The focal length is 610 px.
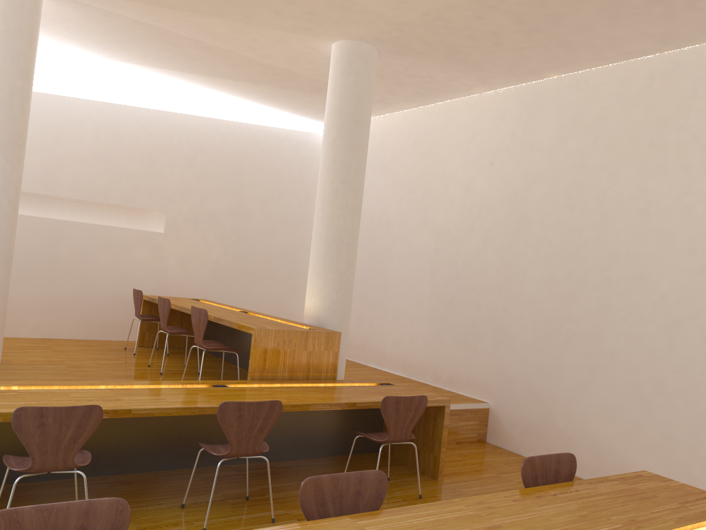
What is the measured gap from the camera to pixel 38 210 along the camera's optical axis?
23.5 feet

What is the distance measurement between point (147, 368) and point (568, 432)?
3.86 m

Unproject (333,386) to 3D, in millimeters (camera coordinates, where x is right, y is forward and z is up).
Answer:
(-148, 4607, -912)

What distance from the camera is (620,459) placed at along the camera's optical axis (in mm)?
4730

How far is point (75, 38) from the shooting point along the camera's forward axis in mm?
6372

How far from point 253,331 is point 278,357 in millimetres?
285

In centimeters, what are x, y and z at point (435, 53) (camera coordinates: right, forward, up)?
(74, 550, 190)

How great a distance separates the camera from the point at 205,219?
8.05m

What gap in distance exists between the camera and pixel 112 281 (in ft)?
24.4

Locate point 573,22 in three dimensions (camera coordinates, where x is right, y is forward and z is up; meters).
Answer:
(1.63, 4.52, 1.79)

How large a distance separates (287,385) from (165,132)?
4527mm

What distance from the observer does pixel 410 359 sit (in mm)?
6946

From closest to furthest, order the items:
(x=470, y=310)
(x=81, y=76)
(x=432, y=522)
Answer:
1. (x=432, y=522)
2. (x=470, y=310)
3. (x=81, y=76)

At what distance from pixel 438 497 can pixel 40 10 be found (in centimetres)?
518

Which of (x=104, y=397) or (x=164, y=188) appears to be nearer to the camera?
(x=104, y=397)

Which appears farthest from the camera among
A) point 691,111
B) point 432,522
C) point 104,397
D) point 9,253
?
point 9,253

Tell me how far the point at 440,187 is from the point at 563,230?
1773mm

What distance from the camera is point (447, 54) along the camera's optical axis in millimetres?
5499

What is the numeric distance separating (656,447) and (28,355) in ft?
18.2

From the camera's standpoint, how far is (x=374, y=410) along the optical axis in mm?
5084

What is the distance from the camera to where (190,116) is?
7.89 metres

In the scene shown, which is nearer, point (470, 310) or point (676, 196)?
point (676, 196)

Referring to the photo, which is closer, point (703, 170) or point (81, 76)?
point (703, 170)
